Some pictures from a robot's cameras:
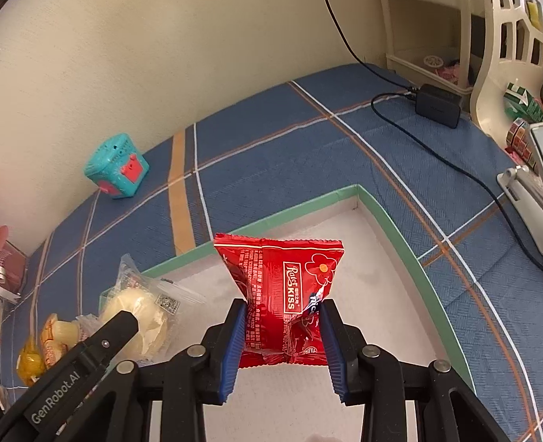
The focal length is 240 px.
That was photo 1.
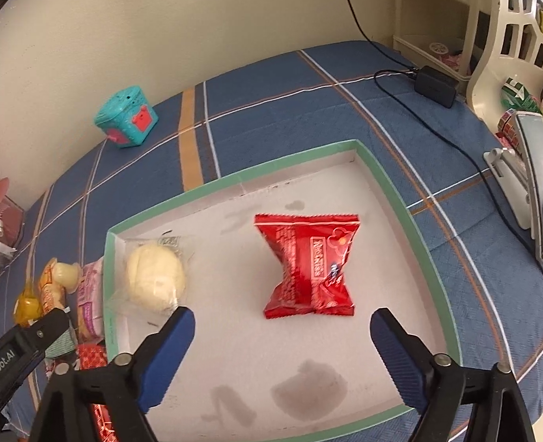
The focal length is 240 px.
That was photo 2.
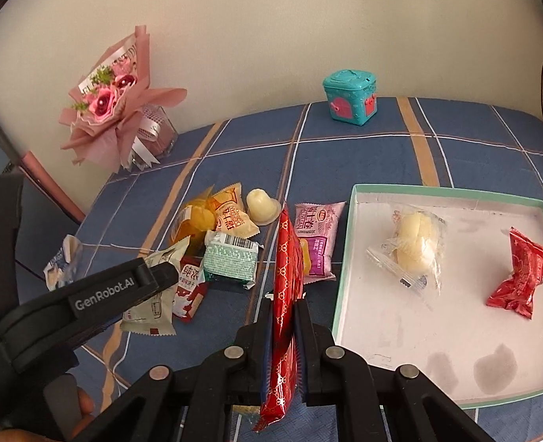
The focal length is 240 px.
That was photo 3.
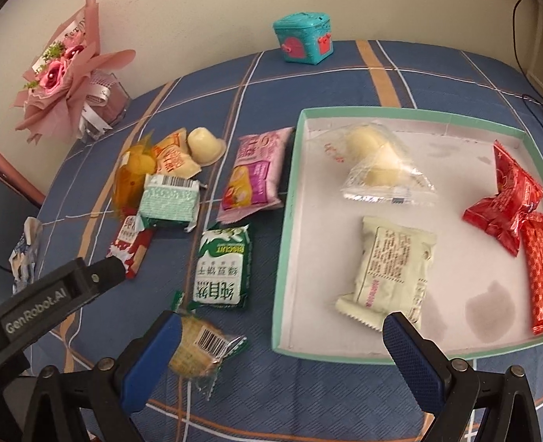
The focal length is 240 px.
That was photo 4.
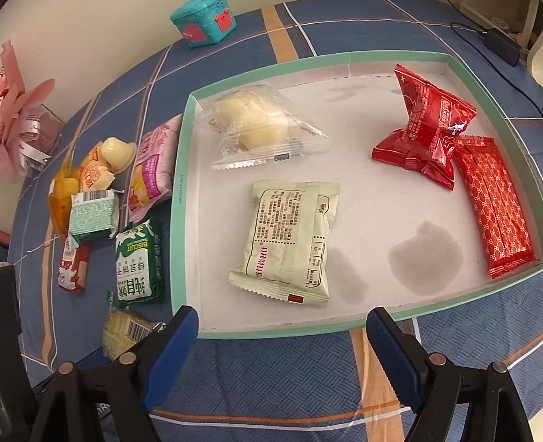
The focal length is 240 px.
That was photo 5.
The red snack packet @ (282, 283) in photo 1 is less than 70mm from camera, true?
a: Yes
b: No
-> b
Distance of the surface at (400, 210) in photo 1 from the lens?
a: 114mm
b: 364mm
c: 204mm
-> c
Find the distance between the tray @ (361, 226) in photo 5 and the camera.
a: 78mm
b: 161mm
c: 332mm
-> b
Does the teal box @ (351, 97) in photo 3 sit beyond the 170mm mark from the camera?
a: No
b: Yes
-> b
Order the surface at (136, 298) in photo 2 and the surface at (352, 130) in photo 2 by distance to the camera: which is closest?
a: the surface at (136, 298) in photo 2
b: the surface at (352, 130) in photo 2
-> a
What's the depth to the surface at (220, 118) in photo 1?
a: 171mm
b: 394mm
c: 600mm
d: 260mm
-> b
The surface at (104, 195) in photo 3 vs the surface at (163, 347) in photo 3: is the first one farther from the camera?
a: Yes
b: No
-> a
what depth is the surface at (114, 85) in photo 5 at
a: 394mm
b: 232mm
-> a
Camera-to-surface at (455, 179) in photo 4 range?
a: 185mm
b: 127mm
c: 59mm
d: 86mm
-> a
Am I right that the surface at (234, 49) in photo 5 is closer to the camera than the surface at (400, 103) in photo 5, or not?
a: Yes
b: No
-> b
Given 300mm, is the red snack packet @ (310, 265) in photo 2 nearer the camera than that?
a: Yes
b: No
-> a
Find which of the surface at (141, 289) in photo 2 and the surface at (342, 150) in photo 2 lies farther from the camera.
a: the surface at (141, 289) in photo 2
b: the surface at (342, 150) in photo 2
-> b
